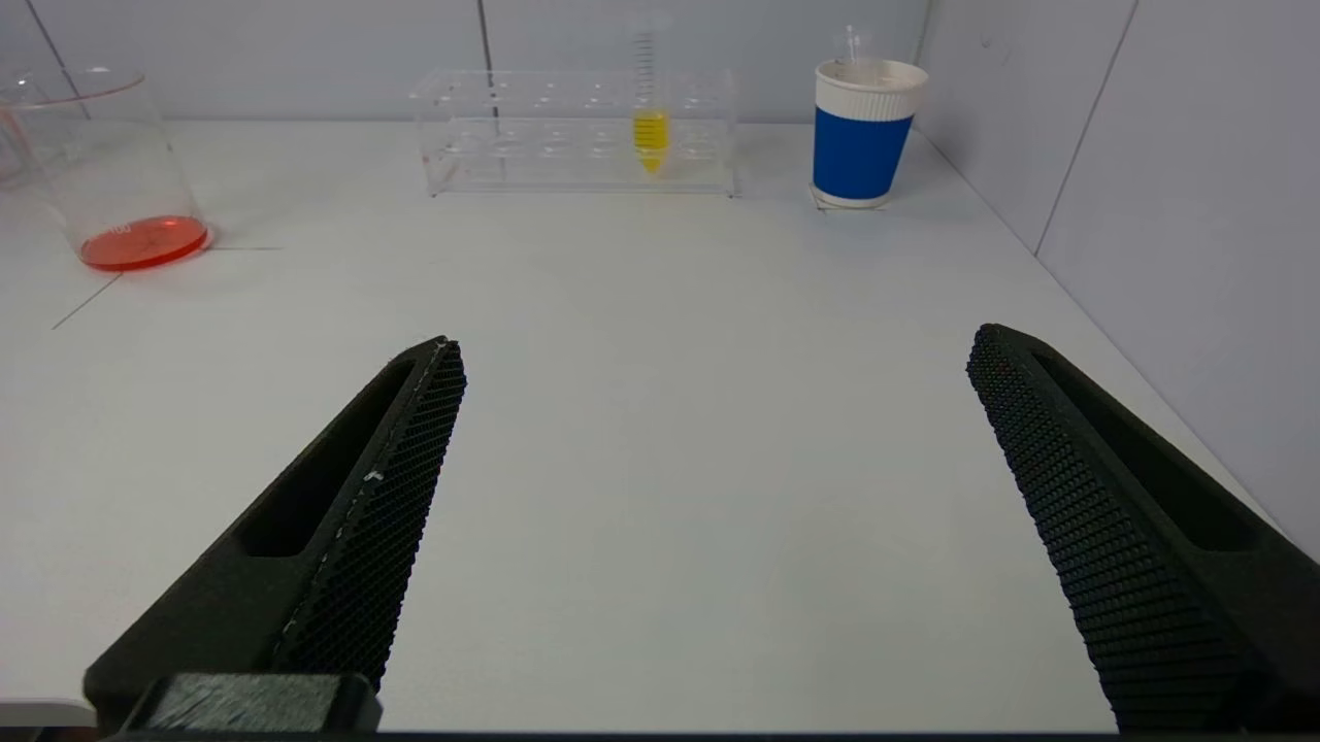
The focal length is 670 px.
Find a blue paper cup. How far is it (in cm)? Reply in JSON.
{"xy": [868, 89], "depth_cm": 44.1}
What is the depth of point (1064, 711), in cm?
21.0
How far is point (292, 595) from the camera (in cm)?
7.1
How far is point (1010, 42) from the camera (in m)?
0.477
